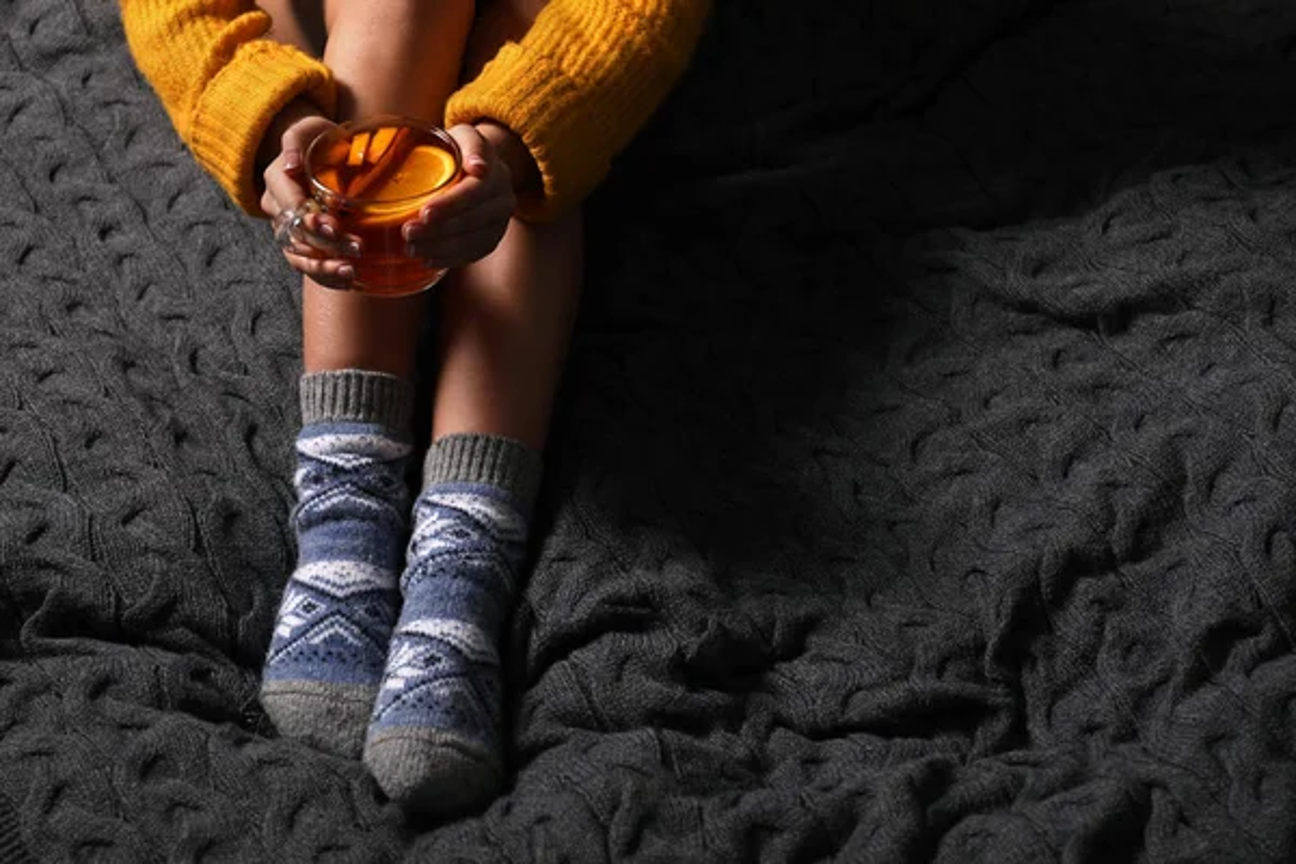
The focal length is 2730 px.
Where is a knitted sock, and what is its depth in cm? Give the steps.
Position in the image: (340, 560)
Edge pixels: (318, 746), (366, 374)
Size in pixels = √((366 - 318)² + (746 - 374)²) = 375 px
True size ≈ 25.8 cm
Depth = focal length × true size / size in pixels = 2730 × 25.8 / 375 = 187.8 cm
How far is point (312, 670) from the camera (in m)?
1.837
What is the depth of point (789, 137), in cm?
220.4
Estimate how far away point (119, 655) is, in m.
1.842
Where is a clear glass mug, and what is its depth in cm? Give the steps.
Position in the image: (376, 195)
Edge pixels: (361, 290), (389, 115)
Size in pixels = √((389 - 361)² + (290 - 115)²) = 177 px
True size ≈ 11.9 cm
Depth = focal length × true size / size in pixels = 2730 × 11.9 / 177 = 183.5 cm
